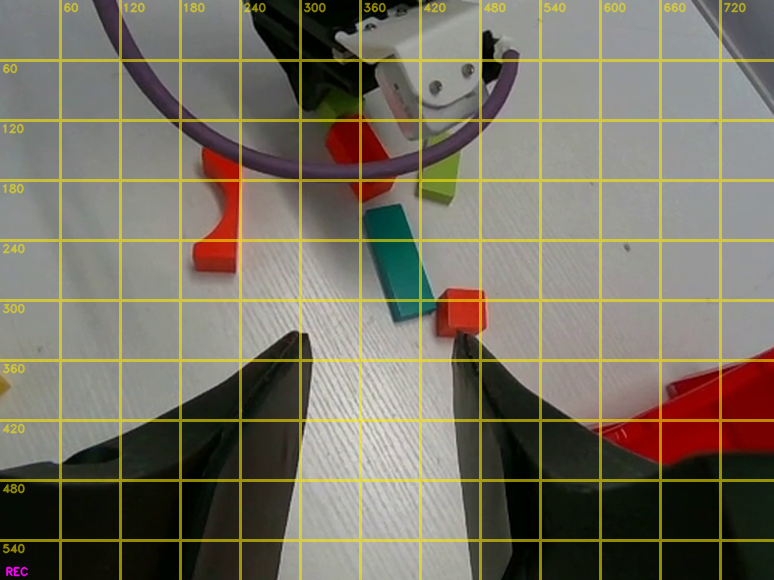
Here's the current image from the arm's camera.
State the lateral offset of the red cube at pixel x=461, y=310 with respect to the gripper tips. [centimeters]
right by 3.9
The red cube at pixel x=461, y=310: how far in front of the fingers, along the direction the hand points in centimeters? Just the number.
14.0
